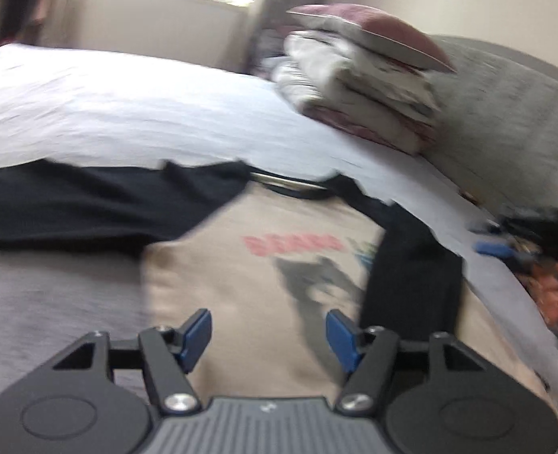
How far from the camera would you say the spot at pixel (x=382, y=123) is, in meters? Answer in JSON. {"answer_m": 0.927}
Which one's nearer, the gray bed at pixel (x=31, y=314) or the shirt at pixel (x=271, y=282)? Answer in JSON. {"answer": "gray bed"}
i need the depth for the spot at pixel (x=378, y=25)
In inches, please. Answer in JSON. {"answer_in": 27.3}
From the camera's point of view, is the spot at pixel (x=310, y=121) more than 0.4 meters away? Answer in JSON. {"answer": true}
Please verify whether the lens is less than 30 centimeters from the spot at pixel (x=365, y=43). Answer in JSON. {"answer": false}
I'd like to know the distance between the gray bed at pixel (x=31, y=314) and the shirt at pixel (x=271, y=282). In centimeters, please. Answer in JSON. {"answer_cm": 17.6}
